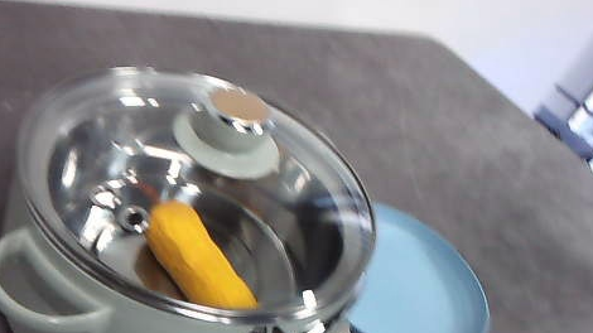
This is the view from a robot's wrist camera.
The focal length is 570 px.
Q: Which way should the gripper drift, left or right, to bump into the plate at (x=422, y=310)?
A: Right
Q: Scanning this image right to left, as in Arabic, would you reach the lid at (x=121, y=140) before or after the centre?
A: After
